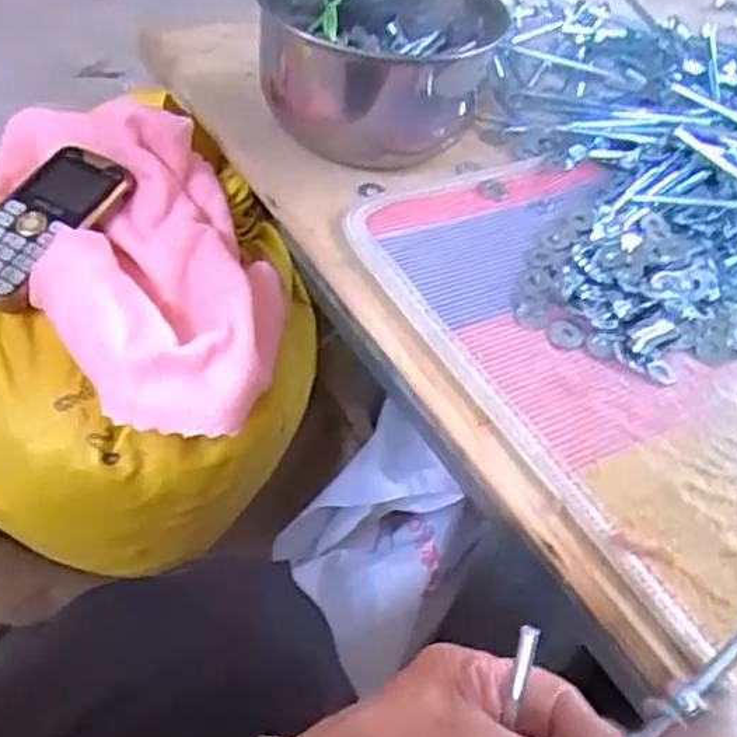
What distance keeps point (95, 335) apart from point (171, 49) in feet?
0.99

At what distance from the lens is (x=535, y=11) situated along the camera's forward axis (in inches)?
32.49

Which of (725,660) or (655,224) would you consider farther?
(655,224)

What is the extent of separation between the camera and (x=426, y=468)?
58.0 cm

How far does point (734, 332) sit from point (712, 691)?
0.860ft

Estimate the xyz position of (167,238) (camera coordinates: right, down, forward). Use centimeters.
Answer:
(-13.6, -8.8, 54.8)

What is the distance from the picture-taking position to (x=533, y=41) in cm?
75.9

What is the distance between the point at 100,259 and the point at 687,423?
349 millimetres

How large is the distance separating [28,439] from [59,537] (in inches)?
2.63

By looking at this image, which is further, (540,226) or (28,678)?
(540,226)

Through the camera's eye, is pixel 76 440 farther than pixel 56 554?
No

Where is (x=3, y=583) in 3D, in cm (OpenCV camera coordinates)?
(-24.1, 14.2, 53.9)

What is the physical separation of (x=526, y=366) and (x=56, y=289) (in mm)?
278

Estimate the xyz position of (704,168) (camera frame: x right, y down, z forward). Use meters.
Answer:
(0.238, -0.142, 0.579)

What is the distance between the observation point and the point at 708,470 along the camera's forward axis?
1.331 ft

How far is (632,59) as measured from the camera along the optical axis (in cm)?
75.2

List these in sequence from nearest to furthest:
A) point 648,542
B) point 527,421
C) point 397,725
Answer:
point 397,725 → point 648,542 → point 527,421

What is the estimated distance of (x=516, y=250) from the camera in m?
0.51

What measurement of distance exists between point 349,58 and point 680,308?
252 mm

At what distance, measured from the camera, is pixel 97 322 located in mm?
465

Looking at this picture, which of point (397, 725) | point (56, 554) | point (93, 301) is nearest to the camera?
point (397, 725)

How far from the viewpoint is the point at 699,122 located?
0.59 m

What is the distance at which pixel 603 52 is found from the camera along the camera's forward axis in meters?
0.75
